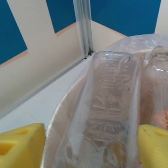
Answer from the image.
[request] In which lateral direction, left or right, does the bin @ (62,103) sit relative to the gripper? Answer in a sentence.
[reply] For the bin @ (62,103), it's left.
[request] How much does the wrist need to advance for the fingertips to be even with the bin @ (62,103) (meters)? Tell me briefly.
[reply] The bin @ (62,103): 0.087 m.
